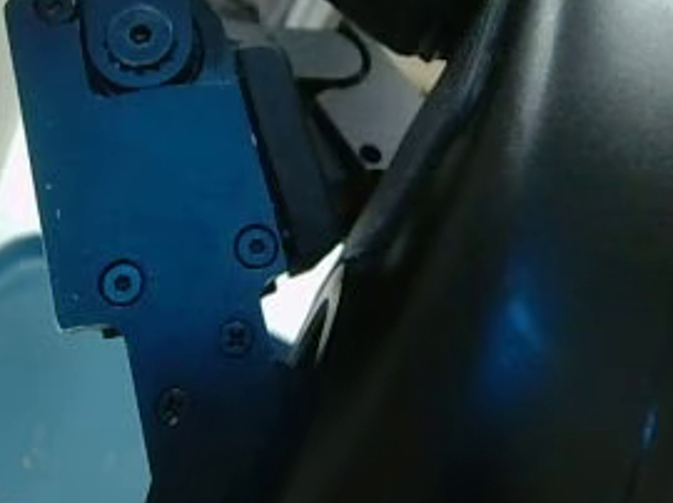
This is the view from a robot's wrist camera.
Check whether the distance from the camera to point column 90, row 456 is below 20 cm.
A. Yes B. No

B. No

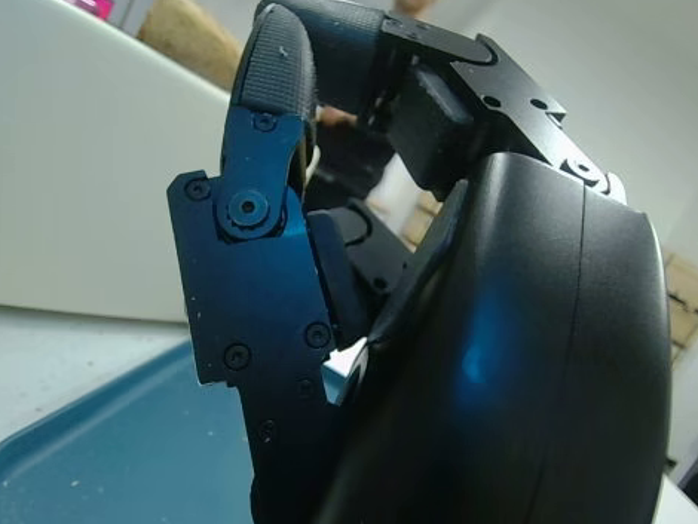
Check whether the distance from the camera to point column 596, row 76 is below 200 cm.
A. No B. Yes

A. No

